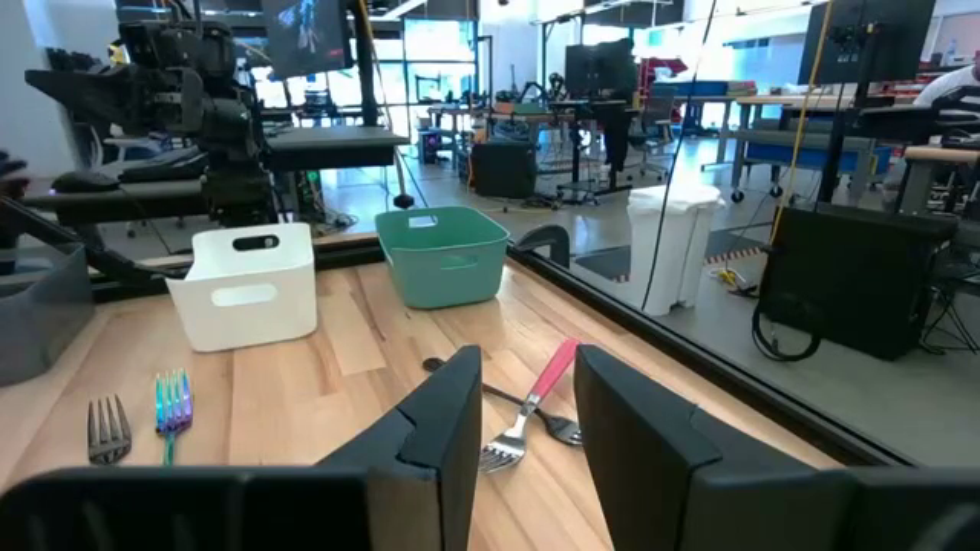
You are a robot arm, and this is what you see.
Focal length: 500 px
Prompt: Which would be closer to the fingertips, the dark fork at (111, 441) or the red-handled metal fork at (506, 450)?
Response: The closer one is the red-handled metal fork.

Prompt: If I wanted my jaws lined up with the dark utensil at (562, 429), how far would I slide sideways?
Response: For the dark utensil at (562, 429): 4.7 cm right.

Prompt: What is the remaining forward travel for the fingers to reach the dark utensil at (562, 429)?
Response: About 21.4 cm along the axis.

